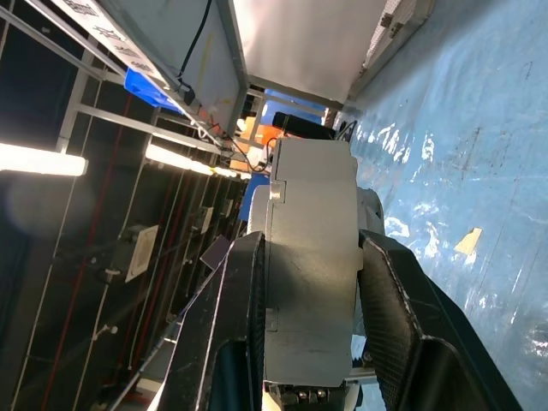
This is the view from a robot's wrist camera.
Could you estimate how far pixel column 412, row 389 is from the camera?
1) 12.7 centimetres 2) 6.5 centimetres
2
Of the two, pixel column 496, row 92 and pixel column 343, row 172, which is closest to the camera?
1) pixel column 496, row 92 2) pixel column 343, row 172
2
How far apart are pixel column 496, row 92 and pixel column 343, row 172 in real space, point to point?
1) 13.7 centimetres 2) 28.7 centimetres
2
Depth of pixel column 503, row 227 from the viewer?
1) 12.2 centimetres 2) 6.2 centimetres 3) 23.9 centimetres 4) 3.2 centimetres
3
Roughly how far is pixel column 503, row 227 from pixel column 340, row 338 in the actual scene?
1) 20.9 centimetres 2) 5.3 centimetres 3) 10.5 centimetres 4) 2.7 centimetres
1
